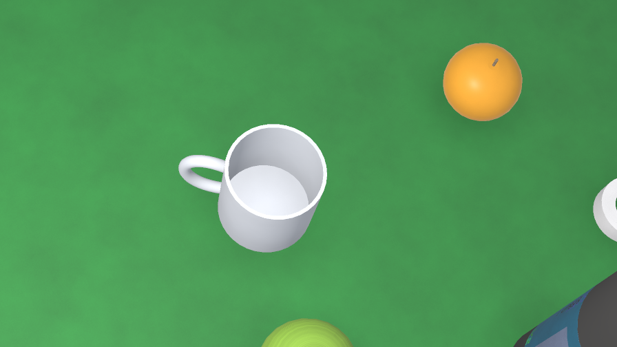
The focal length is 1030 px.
Q1. Depth estimate for the mug at 264,184, please. In mm, please. Say it as you would aloud.
A1. Eight hundred eighty-nine millimetres

Q2. I'm trying to figure out how much farther back the point at 448,122 is than the point at 559,311. Any idea? In mm, please. Say it as you would aloud.
A2. One hundred fifty-five millimetres

Q3. Tell me how far it is between the mug at 264,184 and the point at 448,122. In mm, please. Say it as you would aloud.
A3. One hundred eighty-four millimetres

Q4. How far apart are the point at 341,334 and the point at 245,241 in real space, point to point? In mm, please. Say it as you would aloud.
A4. One hundred twenty-one millimetres

